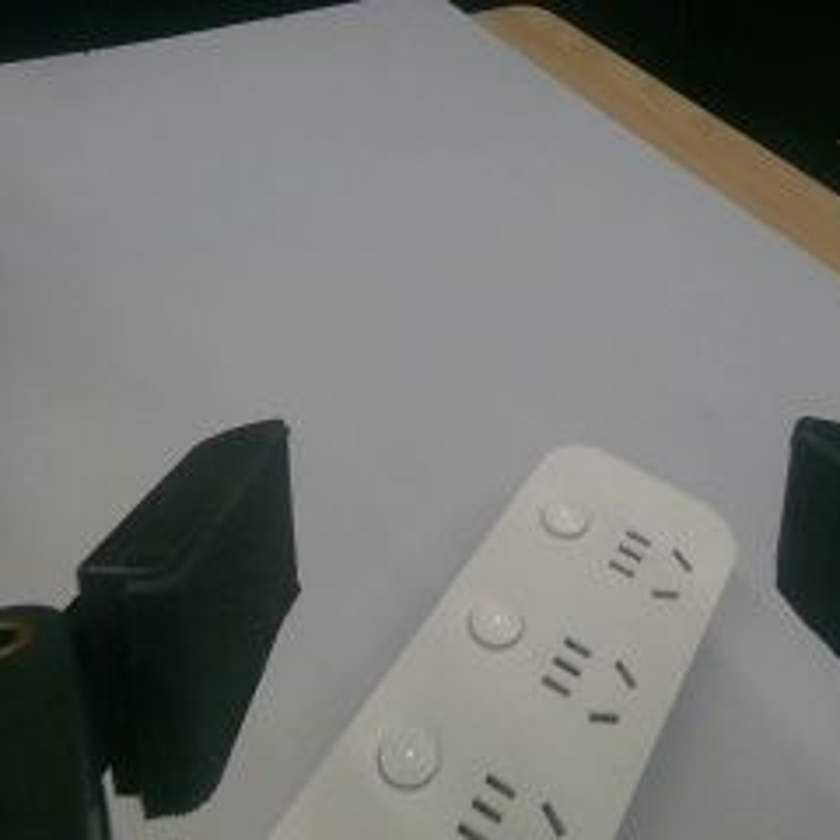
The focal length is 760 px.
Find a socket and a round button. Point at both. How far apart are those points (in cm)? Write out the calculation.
Socket: at (498, 743), depth: about 18.8 cm
Round button: at (411, 743), depth: about 18.5 cm
Offset in the image plane: about 2.2 cm
Depth offset = 18.8 - 18.5 = 0.3 cm
Total distance = sqrt(offset in the image plane^2 + depth offset^2) = sqrt(2.2^2 + 0.3^2) = 2.2 cm
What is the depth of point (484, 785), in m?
0.181
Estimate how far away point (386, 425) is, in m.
0.292
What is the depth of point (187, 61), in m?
0.465
